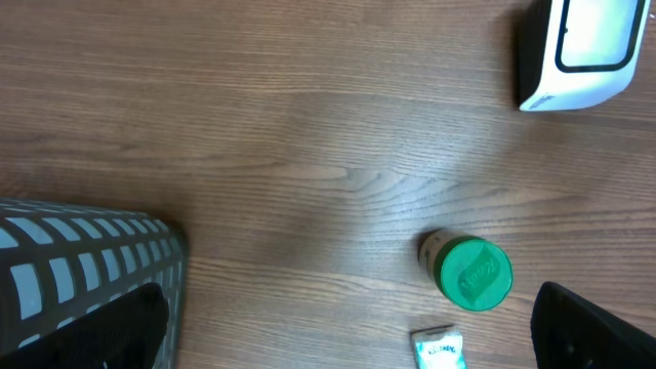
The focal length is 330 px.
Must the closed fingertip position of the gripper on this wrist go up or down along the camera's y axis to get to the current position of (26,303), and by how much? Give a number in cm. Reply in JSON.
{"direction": "down", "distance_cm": 2.1}

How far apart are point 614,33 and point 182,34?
454 millimetres

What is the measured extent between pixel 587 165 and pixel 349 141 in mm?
276

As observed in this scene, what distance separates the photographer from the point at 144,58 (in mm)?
400

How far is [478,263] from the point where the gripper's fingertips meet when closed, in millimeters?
246

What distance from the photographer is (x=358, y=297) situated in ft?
1.264

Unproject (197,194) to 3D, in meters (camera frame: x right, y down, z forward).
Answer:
(-0.156, 0.010, 0.394)

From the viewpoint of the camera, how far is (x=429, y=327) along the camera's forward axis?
382mm

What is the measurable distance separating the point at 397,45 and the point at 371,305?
1.000ft

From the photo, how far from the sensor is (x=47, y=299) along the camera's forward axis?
0.542 ft

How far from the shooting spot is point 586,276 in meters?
0.376

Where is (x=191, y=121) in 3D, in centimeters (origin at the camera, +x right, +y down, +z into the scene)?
(-16.4, -7.7, 39.6)

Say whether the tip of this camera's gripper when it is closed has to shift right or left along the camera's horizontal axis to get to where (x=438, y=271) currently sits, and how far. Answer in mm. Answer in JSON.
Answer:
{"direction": "right", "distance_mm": 102}

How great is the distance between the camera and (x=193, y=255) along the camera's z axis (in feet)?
1.289

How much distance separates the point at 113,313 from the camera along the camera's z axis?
7.2cm

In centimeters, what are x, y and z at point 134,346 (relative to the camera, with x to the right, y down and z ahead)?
(-4.6, 3.8, 7.8)

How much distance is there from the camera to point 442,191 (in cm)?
38.4

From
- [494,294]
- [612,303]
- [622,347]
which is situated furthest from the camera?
[612,303]

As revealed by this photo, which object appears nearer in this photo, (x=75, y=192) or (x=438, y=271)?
(x=438, y=271)

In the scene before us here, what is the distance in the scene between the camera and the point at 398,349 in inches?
15.06

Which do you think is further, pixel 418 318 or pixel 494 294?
pixel 418 318

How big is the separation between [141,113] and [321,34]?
235 millimetres

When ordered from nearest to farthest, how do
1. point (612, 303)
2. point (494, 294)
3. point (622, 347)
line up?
point (622, 347) < point (494, 294) < point (612, 303)

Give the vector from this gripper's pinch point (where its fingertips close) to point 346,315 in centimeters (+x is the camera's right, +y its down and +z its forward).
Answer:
(2.2, 11.6, 29.0)

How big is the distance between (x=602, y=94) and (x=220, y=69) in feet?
1.353

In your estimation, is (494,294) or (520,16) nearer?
(494,294)

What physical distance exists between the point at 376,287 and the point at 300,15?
332mm
